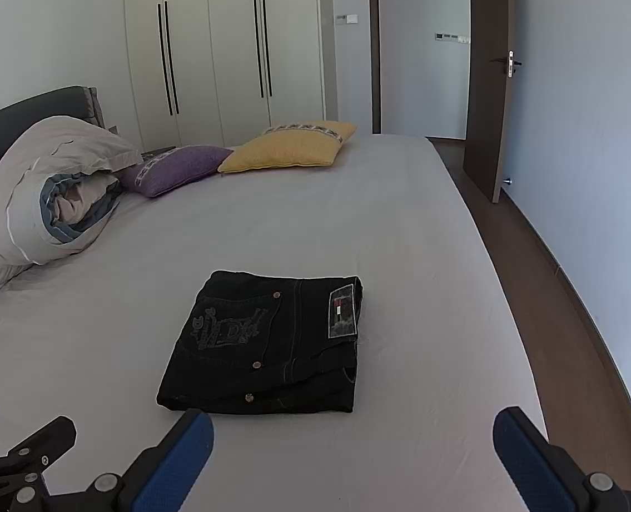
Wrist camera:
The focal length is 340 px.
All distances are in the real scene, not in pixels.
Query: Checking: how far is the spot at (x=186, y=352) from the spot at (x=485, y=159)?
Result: Around 219.6 centimetres
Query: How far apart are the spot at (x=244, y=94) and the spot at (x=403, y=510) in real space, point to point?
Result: Around 221.8 centimetres
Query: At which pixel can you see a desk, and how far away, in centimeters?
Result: Can't see any desk
